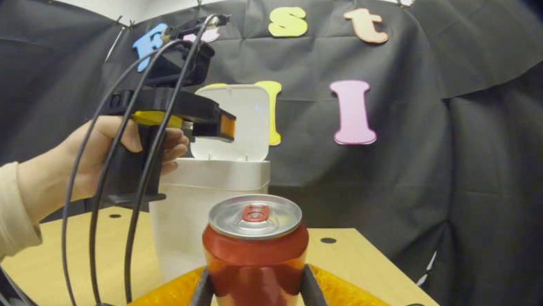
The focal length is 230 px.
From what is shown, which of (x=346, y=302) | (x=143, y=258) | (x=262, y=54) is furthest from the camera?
(x=262, y=54)

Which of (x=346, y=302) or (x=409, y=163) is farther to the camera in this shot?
(x=409, y=163)

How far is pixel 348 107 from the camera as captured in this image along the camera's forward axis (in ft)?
2.66

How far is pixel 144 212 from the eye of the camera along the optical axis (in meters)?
0.87

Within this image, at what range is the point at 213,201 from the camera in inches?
12.11

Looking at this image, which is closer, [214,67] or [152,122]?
[152,122]

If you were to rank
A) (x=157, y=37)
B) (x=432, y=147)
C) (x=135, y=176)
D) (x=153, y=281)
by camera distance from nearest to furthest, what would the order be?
(x=135, y=176) → (x=153, y=281) → (x=432, y=147) → (x=157, y=37)

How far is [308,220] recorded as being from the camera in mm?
827

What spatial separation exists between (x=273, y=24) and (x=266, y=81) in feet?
1.29

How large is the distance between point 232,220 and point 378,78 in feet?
3.01

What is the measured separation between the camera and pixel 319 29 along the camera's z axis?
0.89m

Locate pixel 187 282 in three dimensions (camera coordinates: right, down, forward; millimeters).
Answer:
(-49, 85, 102)

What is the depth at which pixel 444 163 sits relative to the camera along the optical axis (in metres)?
0.70

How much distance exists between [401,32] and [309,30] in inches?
17.96

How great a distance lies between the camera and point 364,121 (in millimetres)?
784

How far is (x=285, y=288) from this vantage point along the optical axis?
10.5 cm

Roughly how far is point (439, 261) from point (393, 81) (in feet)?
2.90

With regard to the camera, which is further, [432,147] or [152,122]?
[432,147]

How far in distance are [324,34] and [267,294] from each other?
1.10 metres

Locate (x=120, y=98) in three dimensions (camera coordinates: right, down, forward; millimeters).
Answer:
(-135, -60, 161)

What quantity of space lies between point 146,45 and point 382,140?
4.493 ft

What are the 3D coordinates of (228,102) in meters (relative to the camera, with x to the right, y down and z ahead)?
(-0.099, -0.134, 0.496)

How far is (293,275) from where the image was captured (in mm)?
107
